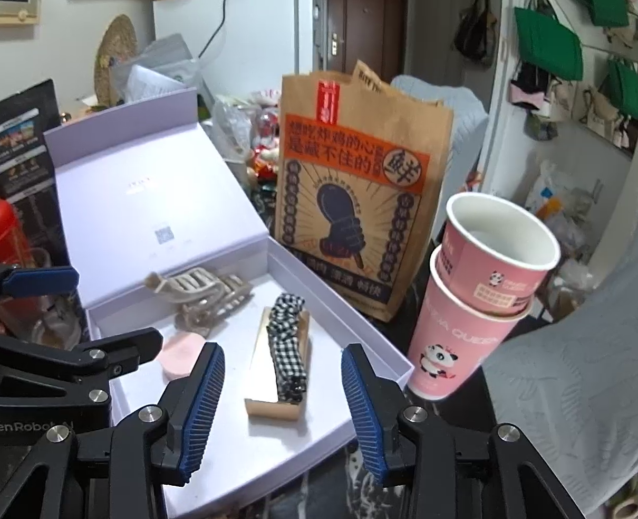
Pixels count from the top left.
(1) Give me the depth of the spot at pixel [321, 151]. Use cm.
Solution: 28.7
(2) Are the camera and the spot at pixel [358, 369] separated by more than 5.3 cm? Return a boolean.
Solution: true
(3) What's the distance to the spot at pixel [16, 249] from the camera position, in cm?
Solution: 25.8
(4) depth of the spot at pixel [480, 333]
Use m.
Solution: 0.200
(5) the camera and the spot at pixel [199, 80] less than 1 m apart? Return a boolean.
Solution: true
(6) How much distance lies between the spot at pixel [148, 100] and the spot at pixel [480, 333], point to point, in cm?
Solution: 45.5
